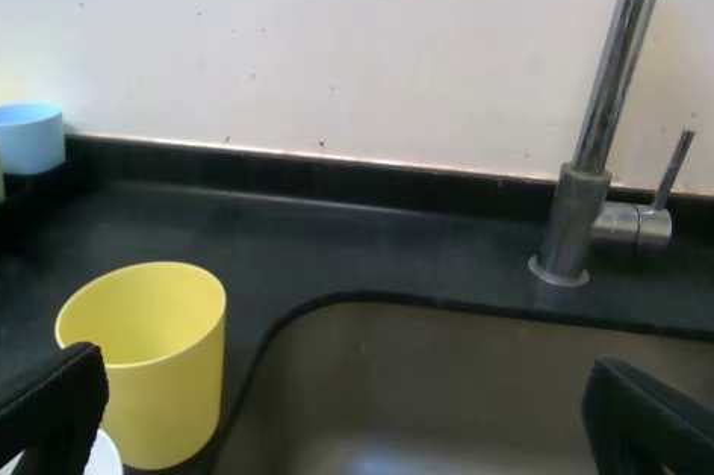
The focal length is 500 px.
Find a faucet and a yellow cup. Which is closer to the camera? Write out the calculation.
Faucet: pixel (589, 218), depth ≈ 37.5 cm
Yellow cup: pixel (149, 310), depth ≈ 26.5 cm
Compare the depths: 26.5 < 37.5
Answer: yellow cup
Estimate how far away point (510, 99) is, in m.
0.458
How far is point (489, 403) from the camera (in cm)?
33.6
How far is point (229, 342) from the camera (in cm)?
32.1
